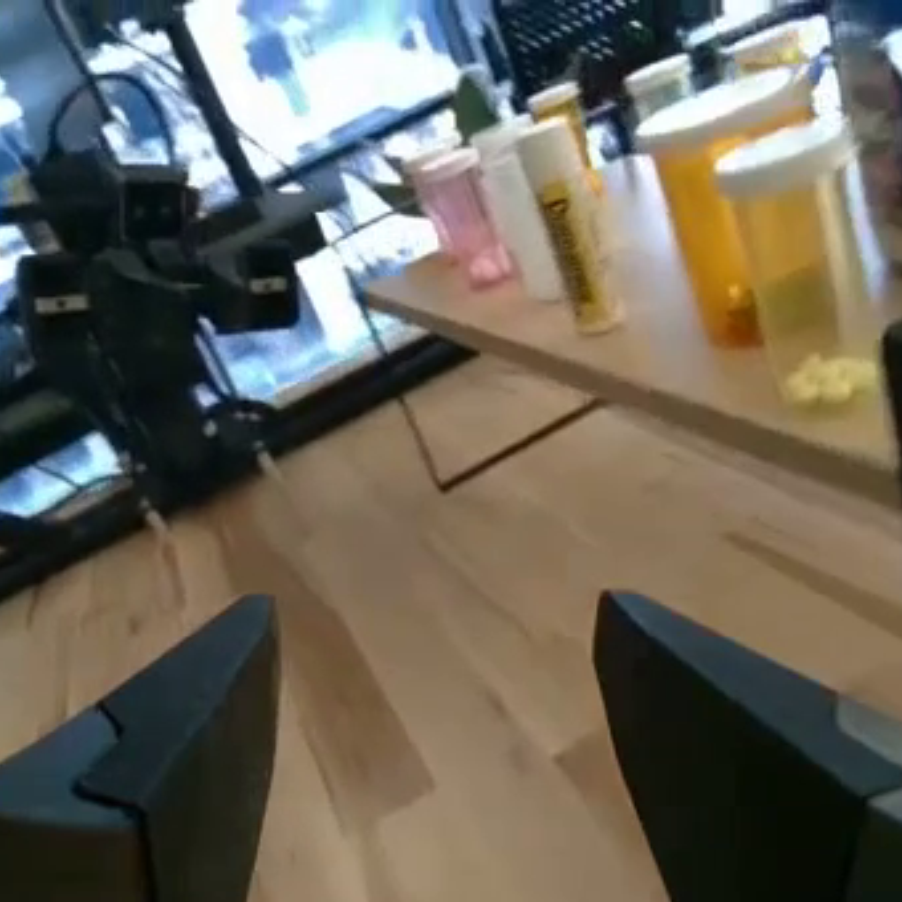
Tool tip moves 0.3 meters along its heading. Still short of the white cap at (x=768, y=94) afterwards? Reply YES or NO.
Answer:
NO
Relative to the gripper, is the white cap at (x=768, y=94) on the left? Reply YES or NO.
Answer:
NO
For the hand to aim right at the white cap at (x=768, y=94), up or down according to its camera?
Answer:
Shift up.
